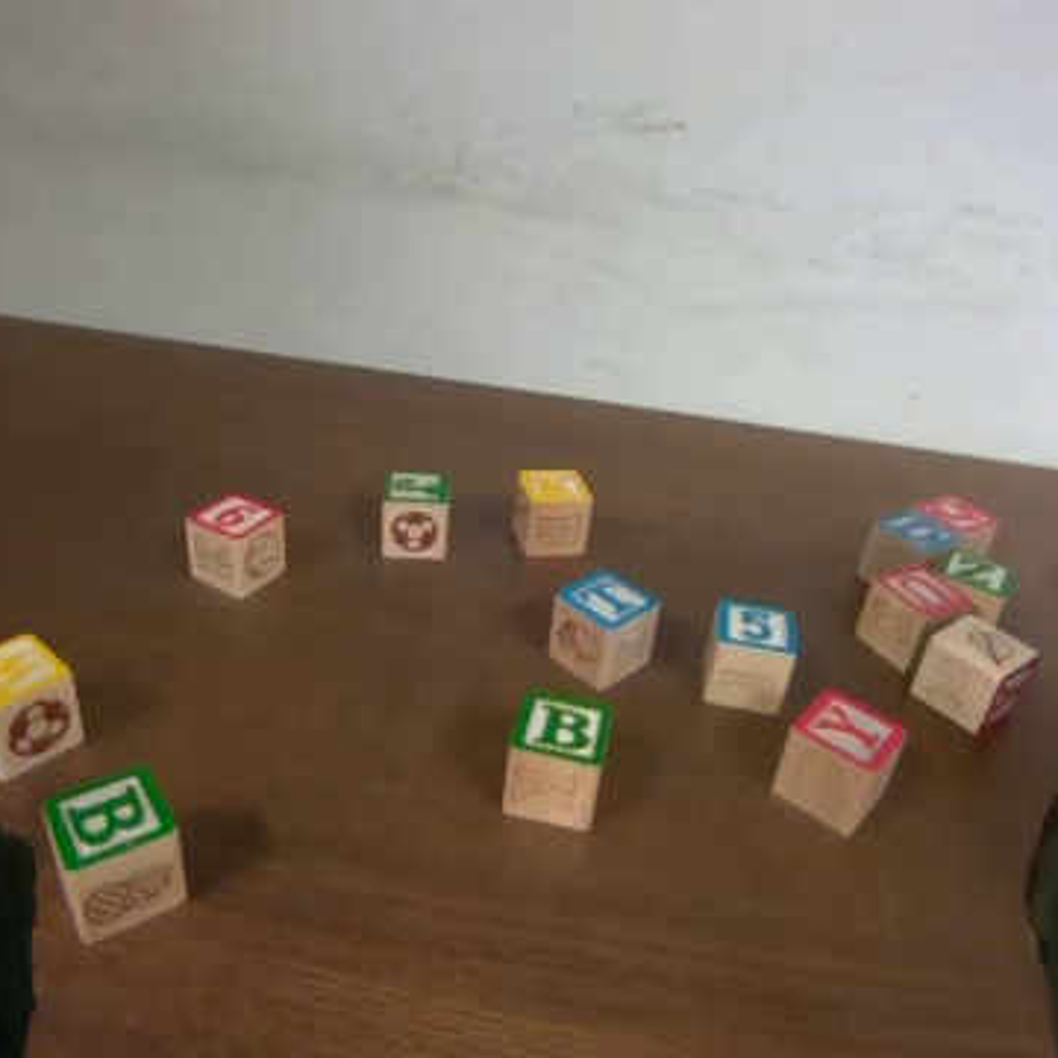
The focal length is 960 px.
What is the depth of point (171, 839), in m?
0.266
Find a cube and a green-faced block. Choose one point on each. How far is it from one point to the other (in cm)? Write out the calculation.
Cube: pixel (10, 686), depth ≈ 31.1 cm
Green-faced block: pixel (565, 724), depth ≈ 31.7 cm
Gap in the image plane ≈ 18.2 cm
Depth gap = 31.7 − 31.1 = 0.6 cm
Total distance = √(gap in the image plane² + depth gap²) = √(18.2² + 0.6²) = 18.2 cm
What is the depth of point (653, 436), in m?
0.588
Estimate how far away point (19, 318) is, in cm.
67.6
